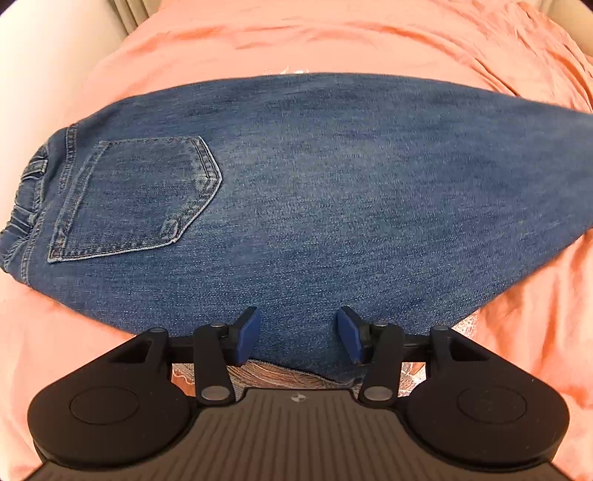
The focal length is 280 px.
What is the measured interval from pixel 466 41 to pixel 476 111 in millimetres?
225

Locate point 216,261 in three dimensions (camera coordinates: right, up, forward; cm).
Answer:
(-5.2, -0.7, 16.9)

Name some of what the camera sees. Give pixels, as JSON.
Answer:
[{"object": "orange bedsheet", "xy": [334, 41]}, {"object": "white wall", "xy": [45, 74]}]

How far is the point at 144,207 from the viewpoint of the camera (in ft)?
0.61

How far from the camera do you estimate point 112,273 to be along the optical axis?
168 mm

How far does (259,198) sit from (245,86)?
0.13 metres

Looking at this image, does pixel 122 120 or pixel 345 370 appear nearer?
pixel 345 370

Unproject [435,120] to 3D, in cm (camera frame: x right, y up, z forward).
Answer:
(13.0, 12.3, 21.8)

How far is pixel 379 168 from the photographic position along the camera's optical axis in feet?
0.64

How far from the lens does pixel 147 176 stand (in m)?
0.20

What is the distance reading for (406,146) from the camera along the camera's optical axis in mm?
203

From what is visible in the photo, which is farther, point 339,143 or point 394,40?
point 394,40

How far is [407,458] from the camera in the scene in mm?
42

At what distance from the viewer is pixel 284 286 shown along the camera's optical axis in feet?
0.53

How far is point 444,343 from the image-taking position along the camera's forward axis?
0.267ft

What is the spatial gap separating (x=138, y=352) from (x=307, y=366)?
0.289ft

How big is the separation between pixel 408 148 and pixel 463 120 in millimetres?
93

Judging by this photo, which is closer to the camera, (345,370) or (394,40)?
(345,370)
